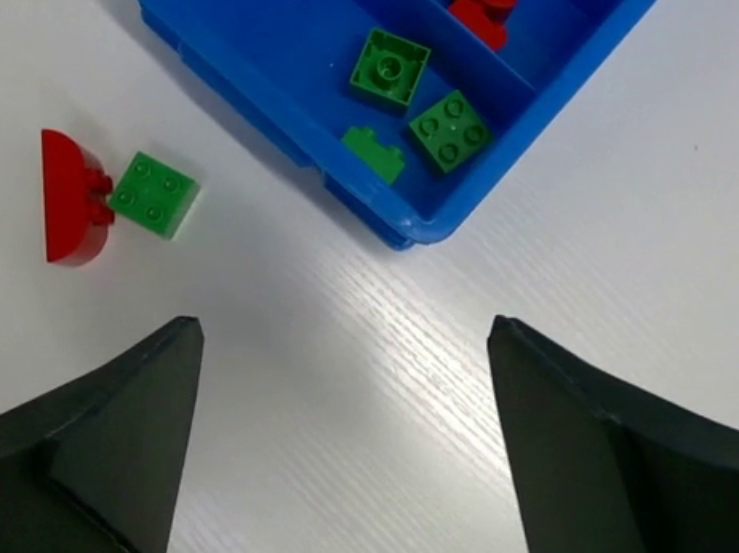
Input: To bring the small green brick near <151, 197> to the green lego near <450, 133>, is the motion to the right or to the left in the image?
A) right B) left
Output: A)
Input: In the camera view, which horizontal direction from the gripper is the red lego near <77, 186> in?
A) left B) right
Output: A)
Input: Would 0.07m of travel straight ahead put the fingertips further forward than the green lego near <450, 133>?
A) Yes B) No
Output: B)
